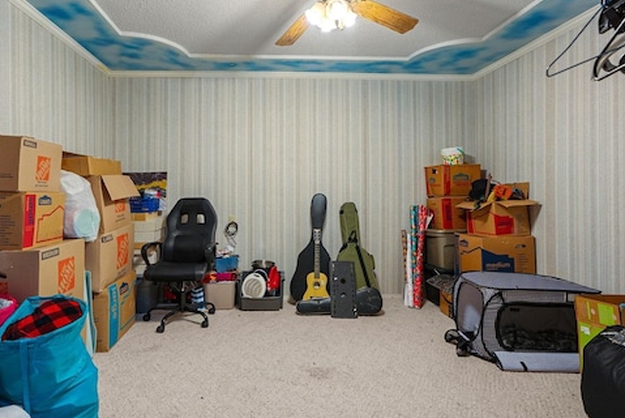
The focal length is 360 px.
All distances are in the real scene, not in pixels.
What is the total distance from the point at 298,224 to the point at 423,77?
2.11 meters

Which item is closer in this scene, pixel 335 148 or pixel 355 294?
pixel 355 294

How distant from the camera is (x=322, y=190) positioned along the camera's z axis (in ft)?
13.1

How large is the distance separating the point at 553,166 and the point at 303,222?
7.45 feet

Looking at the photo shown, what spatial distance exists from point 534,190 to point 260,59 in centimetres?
276

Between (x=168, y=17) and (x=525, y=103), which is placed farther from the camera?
(x=525, y=103)

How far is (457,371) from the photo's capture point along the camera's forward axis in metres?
2.34

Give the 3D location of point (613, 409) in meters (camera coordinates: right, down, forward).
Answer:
(1.31, 0.88, 1.72)

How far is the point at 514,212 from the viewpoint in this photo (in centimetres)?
329

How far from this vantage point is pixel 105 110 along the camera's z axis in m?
3.48

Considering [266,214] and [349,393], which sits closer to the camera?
[349,393]

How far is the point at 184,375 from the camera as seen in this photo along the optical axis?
216cm

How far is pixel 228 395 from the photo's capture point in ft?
6.46

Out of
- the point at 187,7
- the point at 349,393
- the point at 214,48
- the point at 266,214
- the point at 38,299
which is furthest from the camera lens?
the point at 266,214

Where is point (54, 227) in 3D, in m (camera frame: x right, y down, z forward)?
(-1.55, 0.11, 2.03)

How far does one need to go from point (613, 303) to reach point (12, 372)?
307 centimetres

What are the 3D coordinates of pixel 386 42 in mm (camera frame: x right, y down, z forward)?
(635, -1457, 3216)

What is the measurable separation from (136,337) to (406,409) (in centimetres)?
201

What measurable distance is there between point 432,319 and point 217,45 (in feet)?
10.2

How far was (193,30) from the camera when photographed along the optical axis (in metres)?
2.85

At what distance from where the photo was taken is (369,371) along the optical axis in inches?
90.7

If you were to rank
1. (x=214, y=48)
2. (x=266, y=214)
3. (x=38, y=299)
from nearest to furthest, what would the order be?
(x=38, y=299), (x=214, y=48), (x=266, y=214)

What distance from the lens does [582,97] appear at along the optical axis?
286 cm
